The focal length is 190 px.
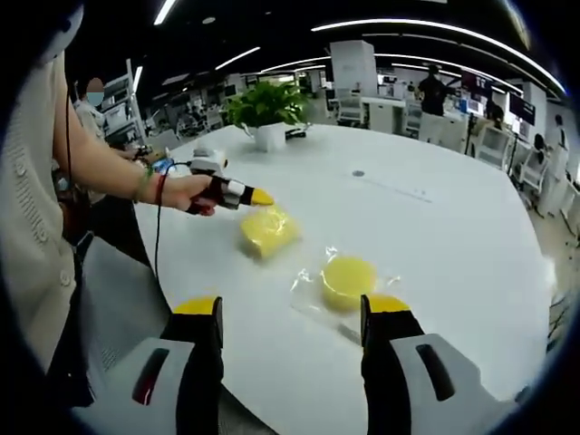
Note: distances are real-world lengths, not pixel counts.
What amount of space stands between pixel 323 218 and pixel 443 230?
0.284m

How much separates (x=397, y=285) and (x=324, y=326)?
0.135 m

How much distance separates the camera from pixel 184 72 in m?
3.912

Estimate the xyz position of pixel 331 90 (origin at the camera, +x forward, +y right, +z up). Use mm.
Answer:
(4278, 1079, 3333)

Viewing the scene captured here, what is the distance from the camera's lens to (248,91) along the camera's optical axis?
67.6 centimetres

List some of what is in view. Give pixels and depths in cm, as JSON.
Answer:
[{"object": "bagged round block", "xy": [347, 277], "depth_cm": 25.1}, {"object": "squishy-looking yellow block", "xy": [268, 230], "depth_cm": 35.4}]

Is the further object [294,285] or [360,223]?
[360,223]

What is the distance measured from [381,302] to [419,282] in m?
0.249

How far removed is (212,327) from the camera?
71 mm

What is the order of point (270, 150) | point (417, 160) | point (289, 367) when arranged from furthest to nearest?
1. point (270, 150)
2. point (417, 160)
3. point (289, 367)

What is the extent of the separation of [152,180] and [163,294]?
0.738ft

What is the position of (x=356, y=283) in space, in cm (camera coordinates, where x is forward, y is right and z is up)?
(24.0, 9.0, -9.4)

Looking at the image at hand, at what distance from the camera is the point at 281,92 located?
68.0 centimetres

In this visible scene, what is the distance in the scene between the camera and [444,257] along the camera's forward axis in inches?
10.79

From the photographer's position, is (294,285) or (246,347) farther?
(294,285)

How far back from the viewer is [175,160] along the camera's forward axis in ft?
3.564

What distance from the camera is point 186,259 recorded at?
372 millimetres

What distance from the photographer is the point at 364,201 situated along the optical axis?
0.450 metres
